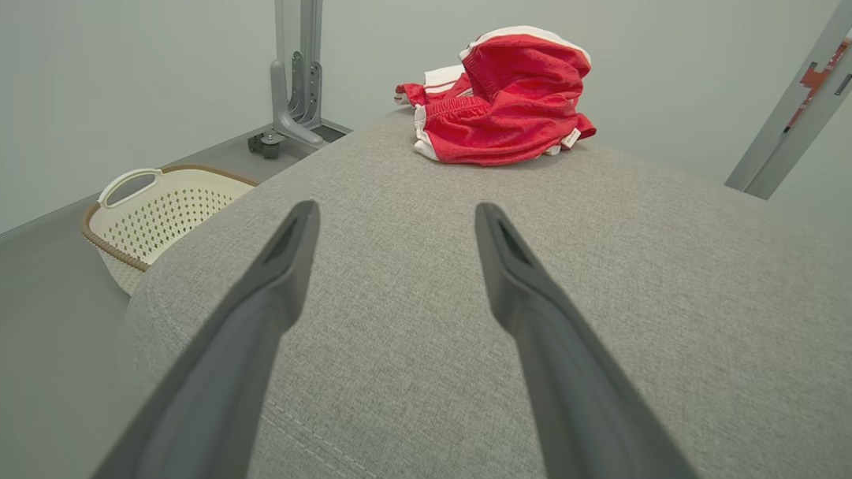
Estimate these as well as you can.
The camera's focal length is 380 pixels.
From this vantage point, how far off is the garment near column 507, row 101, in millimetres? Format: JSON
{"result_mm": 377}
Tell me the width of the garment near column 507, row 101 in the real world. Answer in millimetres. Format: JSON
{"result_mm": 180}
